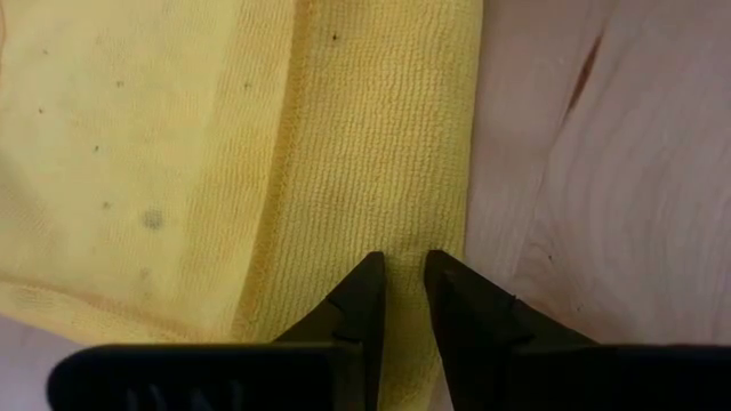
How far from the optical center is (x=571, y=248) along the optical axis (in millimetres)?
97

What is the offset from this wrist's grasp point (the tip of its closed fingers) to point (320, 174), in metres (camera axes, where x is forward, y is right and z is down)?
(0.006, -0.025, -0.030)

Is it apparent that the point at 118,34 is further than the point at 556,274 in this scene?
Yes

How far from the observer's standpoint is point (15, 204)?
0.155m

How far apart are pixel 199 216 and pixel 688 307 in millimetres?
143

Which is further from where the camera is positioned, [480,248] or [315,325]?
[480,248]

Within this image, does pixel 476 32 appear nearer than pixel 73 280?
Yes

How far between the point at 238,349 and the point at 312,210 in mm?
81

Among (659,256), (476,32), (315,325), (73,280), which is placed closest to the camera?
(315,325)

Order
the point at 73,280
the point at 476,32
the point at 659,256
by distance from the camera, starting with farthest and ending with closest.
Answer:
the point at 73,280, the point at 476,32, the point at 659,256

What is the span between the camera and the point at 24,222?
15.3 centimetres

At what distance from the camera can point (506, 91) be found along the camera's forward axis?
107 millimetres

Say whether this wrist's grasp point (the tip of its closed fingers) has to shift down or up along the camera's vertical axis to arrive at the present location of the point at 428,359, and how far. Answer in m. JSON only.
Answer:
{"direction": "down", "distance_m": 0.023}

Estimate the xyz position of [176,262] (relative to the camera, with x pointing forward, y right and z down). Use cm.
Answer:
(12.9, -6.7, 1.9)

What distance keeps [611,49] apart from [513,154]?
0.038 meters

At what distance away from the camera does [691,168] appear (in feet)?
0.298

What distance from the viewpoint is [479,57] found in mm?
111

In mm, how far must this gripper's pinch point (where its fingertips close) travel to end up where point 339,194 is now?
30

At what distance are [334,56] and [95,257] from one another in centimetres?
11.8

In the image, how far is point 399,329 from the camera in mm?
104

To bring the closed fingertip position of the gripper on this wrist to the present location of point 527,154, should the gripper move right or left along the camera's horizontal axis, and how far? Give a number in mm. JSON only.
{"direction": "right", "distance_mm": 34}

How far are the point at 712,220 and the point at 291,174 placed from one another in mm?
112

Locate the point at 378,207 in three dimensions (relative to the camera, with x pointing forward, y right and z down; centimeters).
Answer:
(10.9, 0.3, 0.0)

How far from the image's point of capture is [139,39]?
0.485 ft

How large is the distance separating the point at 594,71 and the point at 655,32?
1.7 cm

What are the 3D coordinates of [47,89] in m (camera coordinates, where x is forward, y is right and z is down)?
(0.158, -0.139, -0.052)

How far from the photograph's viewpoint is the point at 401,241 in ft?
0.350
